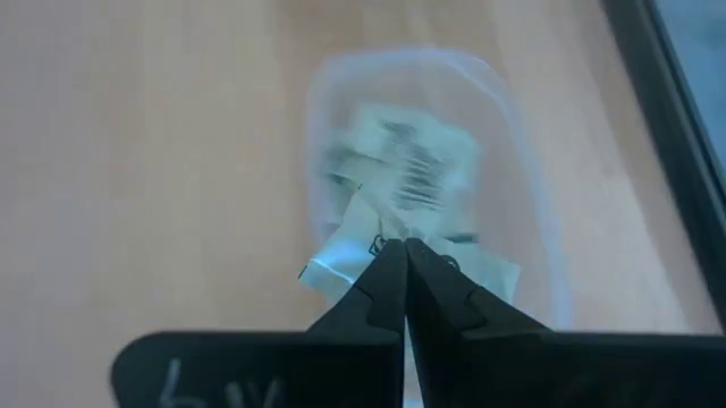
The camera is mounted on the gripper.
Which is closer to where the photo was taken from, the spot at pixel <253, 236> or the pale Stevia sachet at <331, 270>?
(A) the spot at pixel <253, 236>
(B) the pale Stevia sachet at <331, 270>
(B)
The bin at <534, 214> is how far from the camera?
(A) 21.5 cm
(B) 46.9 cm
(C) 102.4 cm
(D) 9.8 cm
(A)
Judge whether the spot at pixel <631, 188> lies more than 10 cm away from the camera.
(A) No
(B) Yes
(B)
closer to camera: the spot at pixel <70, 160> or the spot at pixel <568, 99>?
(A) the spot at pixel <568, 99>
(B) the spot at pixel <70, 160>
(B)
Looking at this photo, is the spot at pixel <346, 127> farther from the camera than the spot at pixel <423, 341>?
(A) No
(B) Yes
(B)
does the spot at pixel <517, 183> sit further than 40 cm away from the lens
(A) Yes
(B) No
(B)
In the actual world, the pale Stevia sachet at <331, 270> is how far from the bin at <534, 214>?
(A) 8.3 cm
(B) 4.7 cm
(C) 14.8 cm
(C)
